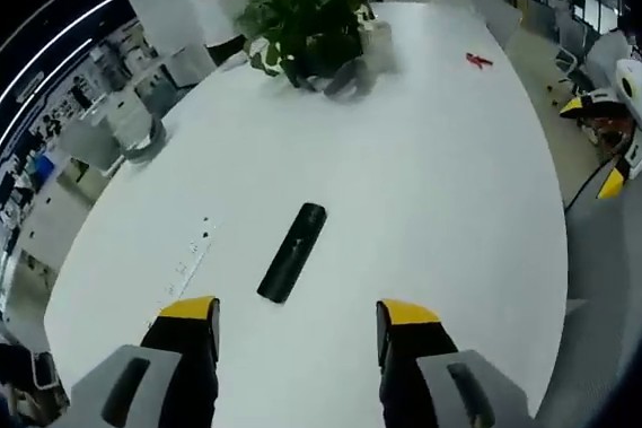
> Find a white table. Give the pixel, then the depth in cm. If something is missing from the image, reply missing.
(422, 163), 35.4cm
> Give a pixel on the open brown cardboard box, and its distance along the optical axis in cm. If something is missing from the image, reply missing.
missing
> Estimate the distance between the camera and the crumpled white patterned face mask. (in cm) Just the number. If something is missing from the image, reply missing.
missing
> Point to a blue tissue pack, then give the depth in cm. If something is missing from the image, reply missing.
missing
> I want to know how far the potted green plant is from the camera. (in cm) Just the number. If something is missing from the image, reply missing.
46.0
